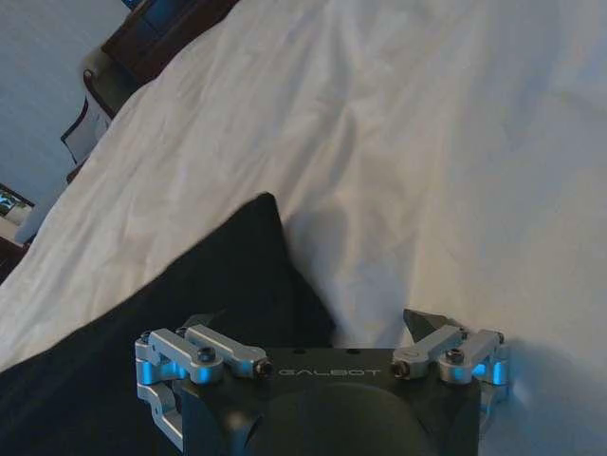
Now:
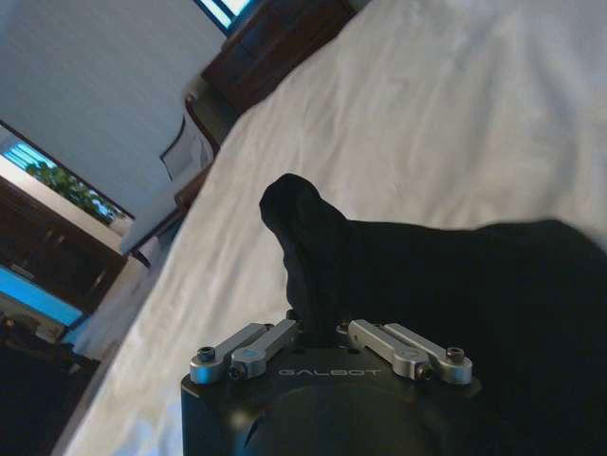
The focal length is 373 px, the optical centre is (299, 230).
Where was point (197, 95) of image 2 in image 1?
[98, 70]
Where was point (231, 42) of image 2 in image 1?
[135, 14]
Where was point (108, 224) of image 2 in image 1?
[4, 214]
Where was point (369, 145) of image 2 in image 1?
[215, 112]
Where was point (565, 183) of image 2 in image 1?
[325, 133]
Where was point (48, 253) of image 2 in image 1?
out of view
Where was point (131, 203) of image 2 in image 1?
[32, 191]
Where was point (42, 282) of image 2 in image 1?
out of view
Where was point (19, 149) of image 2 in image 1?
out of view
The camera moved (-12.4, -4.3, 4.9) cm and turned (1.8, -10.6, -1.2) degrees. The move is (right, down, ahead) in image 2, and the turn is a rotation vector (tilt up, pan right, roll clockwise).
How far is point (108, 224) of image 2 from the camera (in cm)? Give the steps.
Match in image 1: (4, 214)
Lens distortion: small
Corrected for the turn = (4, 214) rotated by (-1.8, 10.6, 1.2) degrees = (103, 222)
Disparity in x = 103 − 108 = -5 px, too small to triangulate
Depth by eye ≈ 539.7 cm
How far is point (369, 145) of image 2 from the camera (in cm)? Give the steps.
Match in image 1: (215, 112)
Lens distortion: small
Corrected for the turn = (215, 112) rotated by (-1.8, 10.6, 1.2) degrees = (288, 126)
Disparity in x = 288 − 369 = -81 px
Pixels from centre = 288 − 299 = -11 px
Depth = (focal length × move right − pixels from centre × move ahead) / disparity = (373 × (-12.4) − (-11) × 4.9) / (-81) = (-4625.2 − (-53.9)) / (-81) = -4571.3 / (-81) = 56.4 cm
